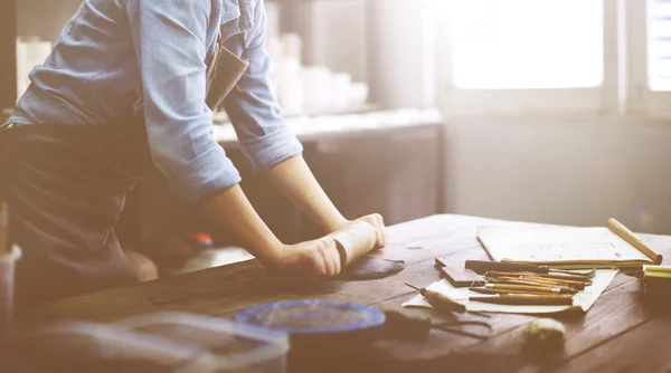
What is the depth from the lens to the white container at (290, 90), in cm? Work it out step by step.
Edge pixels: (288, 57), (291, 116)
True span across the view ≈ 24.4 cm
Span in pixels = sqrt((291 - 288)^2 + (116 - 57)^2) = 59 px
Focal length ≈ 790 px
Depth = focal length * true span / span in pixels = 790 * 24.4 / 59 = 326.7 cm
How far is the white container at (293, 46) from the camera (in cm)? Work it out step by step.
Edge pixels: (291, 32), (291, 57)
True span across the view ≈ 11.2 cm
Span in pixels = 57 - 32 = 25 px
Depth = focal length * true span / span in pixels = 790 * 11.2 / 25 = 353.9 cm
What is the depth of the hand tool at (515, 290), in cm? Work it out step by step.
Edge pixels: (469, 289), (571, 289)
True span across the view ≈ 14.3 cm
Span in pixels = 571 - 469 = 102 px
Depth = focal length * true span / span in pixels = 790 * 14.3 / 102 = 110.8 cm
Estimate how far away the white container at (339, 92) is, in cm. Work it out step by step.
Edge pixels: (340, 72), (340, 111)
True span across the view ≈ 17.5 cm
Span in pixels = 111 - 72 = 39 px
Depth = focal length * true span / span in pixels = 790 * 17.5 / 39 = 354.5 cm
